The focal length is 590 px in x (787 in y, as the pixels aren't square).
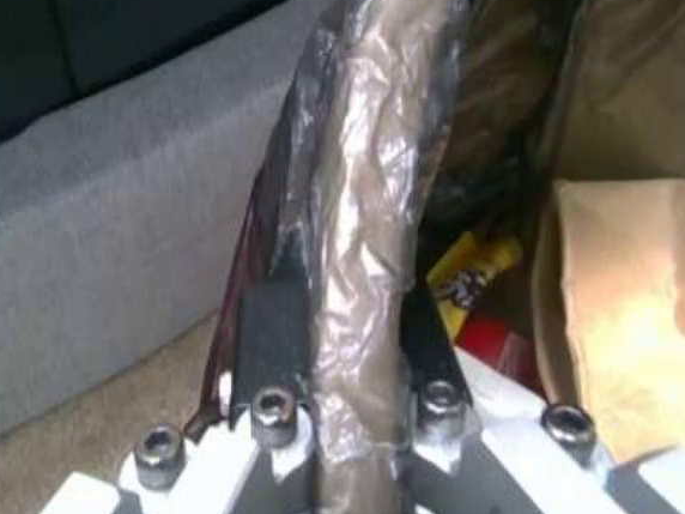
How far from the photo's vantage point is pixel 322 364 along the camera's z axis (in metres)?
0.103

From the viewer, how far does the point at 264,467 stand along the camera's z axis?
92 millimetres

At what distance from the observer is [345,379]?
102mm

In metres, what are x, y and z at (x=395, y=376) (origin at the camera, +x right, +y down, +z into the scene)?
(0.009, 0.016, 0.104)

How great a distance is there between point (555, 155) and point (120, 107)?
0.229 meters

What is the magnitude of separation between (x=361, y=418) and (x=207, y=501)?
2.9 centimetres

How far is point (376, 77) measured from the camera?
4.22 inches

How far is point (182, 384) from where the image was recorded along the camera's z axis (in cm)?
45.6

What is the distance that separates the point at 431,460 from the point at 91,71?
284mm

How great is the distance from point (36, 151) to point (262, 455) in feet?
0.919

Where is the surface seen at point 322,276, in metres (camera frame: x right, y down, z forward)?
(-0.004, 0.003, 0.105)

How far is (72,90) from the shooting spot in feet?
1.027

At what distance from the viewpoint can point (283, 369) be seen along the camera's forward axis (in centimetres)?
10.7

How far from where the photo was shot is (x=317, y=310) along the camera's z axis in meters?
0.105

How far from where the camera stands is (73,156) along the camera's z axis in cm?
31.9

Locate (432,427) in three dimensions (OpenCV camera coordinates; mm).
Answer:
(15, 21, 101)

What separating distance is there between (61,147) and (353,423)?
0.278 m

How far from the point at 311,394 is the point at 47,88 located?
0.879 ft
